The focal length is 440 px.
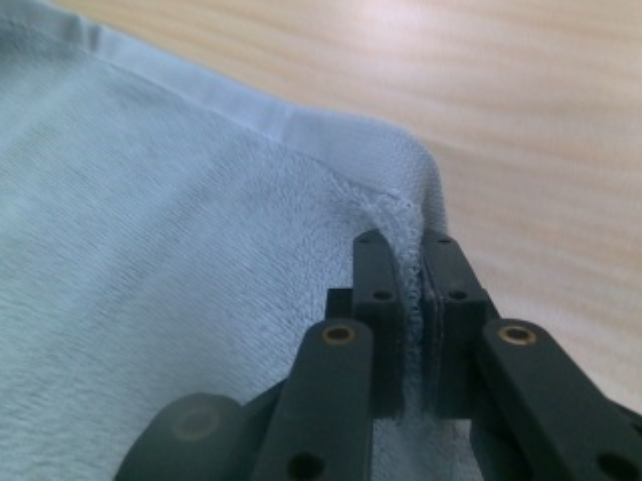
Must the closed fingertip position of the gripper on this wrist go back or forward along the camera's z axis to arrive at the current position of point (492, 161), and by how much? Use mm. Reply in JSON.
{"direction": "forward", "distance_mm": 33}

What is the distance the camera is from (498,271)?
0.415ft

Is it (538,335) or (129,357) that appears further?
(129,357)

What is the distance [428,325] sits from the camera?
3.18 inches

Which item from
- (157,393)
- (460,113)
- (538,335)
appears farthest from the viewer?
(460,113)

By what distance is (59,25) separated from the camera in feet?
0.704

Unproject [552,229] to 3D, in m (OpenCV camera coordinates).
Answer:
(0.071, -0.003, 0.126)

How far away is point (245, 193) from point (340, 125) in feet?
0.128

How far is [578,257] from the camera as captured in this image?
120 millimetres

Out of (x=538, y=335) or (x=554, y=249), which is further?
(x=554, y=249)

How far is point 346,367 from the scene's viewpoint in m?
0.062

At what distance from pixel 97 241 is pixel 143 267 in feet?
0.089

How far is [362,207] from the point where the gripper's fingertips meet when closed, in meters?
0.022

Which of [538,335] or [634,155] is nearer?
[538,335]

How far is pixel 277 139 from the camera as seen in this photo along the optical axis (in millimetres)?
161

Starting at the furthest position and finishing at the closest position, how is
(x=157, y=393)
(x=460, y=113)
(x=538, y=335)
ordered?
(x=460, y=113), (x=157, y=393), (x=538, y=335)

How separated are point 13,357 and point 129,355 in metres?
0.039

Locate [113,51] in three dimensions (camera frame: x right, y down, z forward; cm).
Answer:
(-9.3, -8.5, 20.5)

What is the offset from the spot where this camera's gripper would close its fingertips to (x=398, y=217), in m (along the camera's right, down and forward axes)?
(0.001, -0.012, 0.001)

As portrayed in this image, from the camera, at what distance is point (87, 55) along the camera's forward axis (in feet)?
0.686

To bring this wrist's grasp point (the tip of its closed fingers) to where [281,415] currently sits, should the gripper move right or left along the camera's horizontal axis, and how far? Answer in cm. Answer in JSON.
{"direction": "left", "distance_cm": 2.4}

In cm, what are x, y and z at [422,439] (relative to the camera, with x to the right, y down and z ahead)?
(2.1, 4.1, 8.7)

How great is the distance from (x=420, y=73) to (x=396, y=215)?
86 mm

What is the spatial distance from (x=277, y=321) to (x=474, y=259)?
6.2 cm

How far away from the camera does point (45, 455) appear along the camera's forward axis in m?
0.112

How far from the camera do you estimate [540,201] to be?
0.432 feet

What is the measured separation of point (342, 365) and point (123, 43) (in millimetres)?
200
